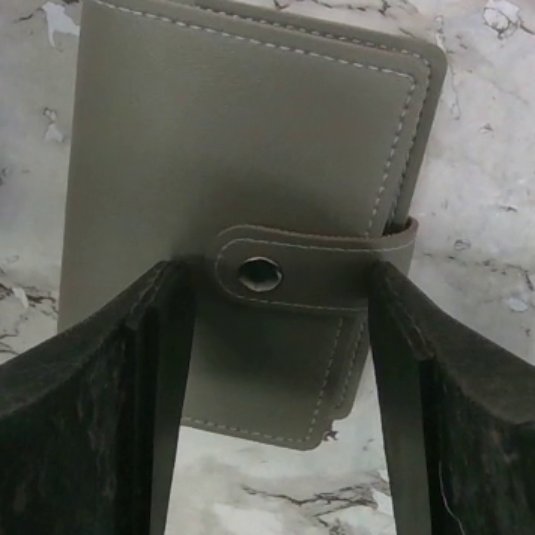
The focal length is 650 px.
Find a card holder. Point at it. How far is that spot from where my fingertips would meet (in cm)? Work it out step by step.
Where the fingertips would meet: at (278, 276), depth ≈ 14.9 cm
Card holder: at (251, 120), depth ≈ 14.0 cm
Ahead = object depth - fingertip depth = 14.0 - 14.9 = -0.9 cm
Right of the fingertips ≈ -0.6 cm
Down from the fingertips ≈ -3.4 cm
Distance = √(ahead² + right² + down²) = √((-0.9)² + (-0.6)² + (-3.4)²) = 3.6 cm
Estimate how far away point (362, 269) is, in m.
0.148
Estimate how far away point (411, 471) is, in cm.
9.2
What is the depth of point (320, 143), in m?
0.140
